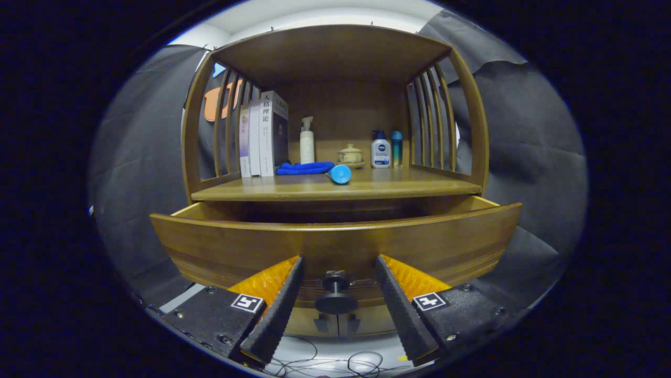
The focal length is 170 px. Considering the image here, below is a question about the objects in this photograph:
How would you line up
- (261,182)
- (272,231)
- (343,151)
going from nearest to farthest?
1. (272,231)
2. (261,182)
3. (343,151)

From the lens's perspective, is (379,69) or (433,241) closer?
(433,241)

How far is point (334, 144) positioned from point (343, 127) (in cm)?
8.1

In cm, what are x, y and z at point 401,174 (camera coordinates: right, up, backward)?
(15.4, 6.0, -40.0)

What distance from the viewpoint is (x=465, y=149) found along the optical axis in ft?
2.158

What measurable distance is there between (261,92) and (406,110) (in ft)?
1.858

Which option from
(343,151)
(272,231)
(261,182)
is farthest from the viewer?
(343,151)

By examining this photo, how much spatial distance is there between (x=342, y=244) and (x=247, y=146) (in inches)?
18.20

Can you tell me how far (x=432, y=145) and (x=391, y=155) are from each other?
0.659 feet

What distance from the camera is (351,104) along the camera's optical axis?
1.831 ft

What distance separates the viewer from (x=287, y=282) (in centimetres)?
10.0

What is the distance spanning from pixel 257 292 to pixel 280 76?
63.0cm

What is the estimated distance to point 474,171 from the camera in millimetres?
245

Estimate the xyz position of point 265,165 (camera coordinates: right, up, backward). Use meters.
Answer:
(-0.213, 0.102, -0.459)

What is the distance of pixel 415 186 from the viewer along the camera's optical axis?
0.831 ft

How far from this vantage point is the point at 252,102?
408 mm

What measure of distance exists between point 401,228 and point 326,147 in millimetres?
534

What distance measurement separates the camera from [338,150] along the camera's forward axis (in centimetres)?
61.4

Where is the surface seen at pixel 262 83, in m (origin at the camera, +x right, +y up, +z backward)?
(-0.274, 0.459, -0.439)

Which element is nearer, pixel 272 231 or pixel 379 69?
pixel 272 231

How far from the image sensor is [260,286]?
0.089 m

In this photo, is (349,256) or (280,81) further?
(280,81)

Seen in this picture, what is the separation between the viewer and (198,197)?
22.3 centimetres
